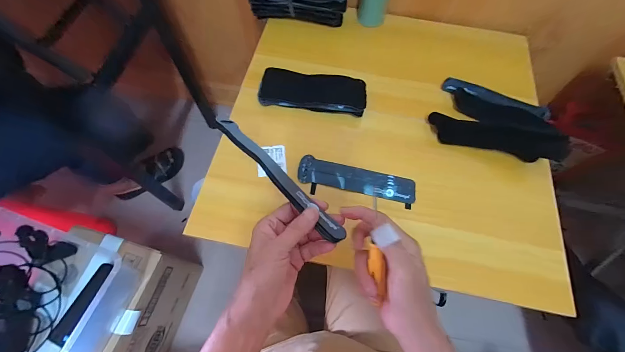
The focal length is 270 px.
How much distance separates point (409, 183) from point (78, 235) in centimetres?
73.5

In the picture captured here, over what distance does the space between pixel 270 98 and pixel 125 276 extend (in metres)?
0.492

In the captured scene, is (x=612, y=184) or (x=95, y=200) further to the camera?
(x=95, y=200)

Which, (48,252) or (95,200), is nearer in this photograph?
(48,252)

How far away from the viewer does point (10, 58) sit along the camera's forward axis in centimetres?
43.9

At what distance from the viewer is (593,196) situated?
84.1 cm

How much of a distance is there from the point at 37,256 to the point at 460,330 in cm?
107.6

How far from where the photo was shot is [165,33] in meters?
0.739

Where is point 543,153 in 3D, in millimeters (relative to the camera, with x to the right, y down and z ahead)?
(399, -40, 474)

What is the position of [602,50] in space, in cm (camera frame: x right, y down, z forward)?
(71.0, -30.9, 67.2)

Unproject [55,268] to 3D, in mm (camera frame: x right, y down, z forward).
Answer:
(-552, 198, 588)

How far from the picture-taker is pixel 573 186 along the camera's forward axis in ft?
2.961

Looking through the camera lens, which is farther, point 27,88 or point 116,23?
point 116,23

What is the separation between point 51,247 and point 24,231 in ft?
0.196

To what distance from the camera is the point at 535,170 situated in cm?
48.5

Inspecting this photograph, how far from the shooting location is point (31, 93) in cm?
48.4

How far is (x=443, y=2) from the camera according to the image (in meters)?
0.609

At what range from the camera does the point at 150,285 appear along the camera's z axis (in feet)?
2.032

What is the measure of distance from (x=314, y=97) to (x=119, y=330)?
2.005ft

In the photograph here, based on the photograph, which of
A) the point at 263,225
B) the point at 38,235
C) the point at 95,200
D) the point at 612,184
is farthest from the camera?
the point at 95,200

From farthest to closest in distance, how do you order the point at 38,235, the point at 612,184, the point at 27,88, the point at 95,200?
the point at 95,200 → the point at 612,184 → the point at 38,235 → the point at 27,88

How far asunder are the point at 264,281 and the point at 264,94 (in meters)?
0.375

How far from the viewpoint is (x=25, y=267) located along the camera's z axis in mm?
576
